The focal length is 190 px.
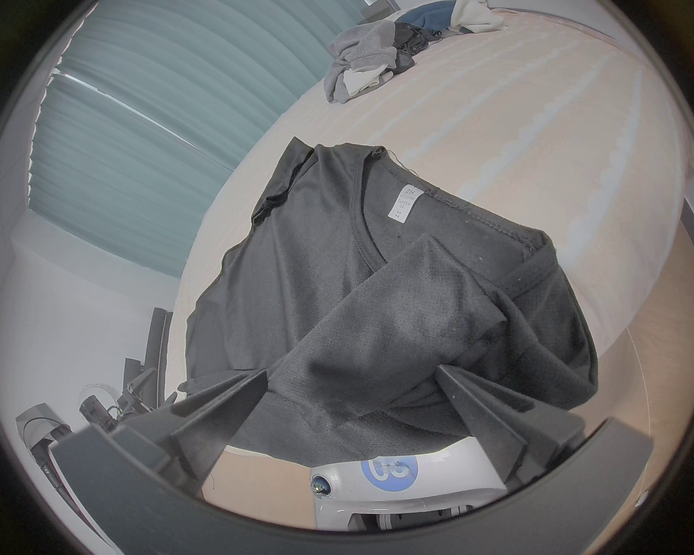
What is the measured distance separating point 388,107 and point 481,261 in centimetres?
27.0

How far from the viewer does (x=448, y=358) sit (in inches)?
3.47

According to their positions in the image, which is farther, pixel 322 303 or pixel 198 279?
pixel 198 279

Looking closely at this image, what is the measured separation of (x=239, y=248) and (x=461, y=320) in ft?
1.179

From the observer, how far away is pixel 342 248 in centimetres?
16.6

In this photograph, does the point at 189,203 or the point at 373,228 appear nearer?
the point at 373,228

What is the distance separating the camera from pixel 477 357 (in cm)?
8.2

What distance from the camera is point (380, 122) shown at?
8.25 inches

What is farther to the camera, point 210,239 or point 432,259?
point 210,239

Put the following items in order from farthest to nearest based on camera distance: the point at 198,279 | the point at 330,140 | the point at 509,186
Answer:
the point at 198,279 → the point at 330,140 → the point at 509,186

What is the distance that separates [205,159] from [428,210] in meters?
1.898

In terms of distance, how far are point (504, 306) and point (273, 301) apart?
20.9 centimetres

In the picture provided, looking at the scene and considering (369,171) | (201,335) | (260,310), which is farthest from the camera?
(201,335)

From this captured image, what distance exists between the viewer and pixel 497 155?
0.106 metres

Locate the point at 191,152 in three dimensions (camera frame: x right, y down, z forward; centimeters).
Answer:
(-129.5, -104.0, 109.3)

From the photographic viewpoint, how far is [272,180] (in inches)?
11.29

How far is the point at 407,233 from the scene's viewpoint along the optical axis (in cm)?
13.4

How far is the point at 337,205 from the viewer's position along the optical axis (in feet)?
0.615

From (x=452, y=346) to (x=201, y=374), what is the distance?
433 mm

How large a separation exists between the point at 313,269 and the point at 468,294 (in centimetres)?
13.2

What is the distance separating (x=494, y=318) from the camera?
7.5cm

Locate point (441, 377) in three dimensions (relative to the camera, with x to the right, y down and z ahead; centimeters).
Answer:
(4.9, 5.1, 8.3)

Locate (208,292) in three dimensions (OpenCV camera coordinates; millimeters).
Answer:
(-323, 37, 378)
